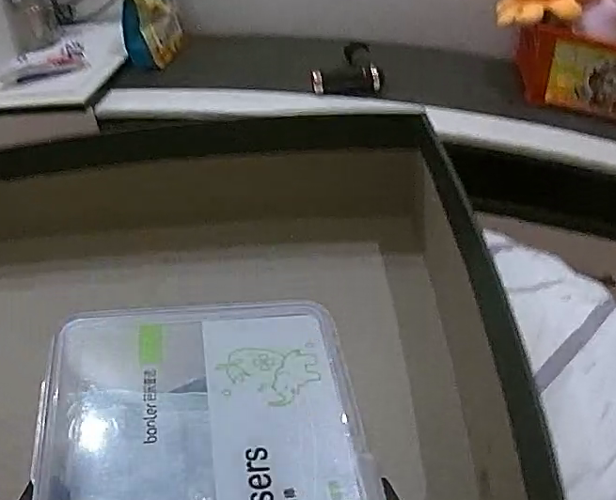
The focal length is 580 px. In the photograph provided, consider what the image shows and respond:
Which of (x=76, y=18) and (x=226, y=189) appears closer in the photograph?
(x=226, y=189)

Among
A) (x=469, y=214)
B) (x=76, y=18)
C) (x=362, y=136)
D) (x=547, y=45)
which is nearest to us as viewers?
(x=469, y=214)

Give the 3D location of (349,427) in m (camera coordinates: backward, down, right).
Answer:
(-0.096, 0.030, 0.008)

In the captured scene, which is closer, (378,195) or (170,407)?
(170,407)

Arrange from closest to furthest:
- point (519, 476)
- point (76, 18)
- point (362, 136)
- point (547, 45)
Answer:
point (519, 476)
point (362, 136)
point (547, 45)
point (76, 18)

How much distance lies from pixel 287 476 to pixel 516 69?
121.0 cm

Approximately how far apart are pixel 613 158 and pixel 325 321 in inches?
37.79

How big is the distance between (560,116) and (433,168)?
895 millimetres

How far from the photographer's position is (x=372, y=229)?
0.262 meters

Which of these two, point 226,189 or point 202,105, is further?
point 202,105

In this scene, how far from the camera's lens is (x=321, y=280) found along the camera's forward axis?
243 mm

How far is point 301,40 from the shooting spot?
3.955 feet

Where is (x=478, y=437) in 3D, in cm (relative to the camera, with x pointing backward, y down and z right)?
(-17.5, 5.8, 5.7)

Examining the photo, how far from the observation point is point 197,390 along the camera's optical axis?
100 millimetres

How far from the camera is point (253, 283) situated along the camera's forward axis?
242 millimetres

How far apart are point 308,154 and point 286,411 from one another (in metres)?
0.167

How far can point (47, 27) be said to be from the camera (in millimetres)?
1187

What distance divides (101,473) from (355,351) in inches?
5.44

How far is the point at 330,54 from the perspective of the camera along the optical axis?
1150 millimetres

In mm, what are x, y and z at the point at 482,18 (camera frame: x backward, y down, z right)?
(-1128, -496, 382)

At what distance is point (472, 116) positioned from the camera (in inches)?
38.03

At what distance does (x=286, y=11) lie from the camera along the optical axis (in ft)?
3.947
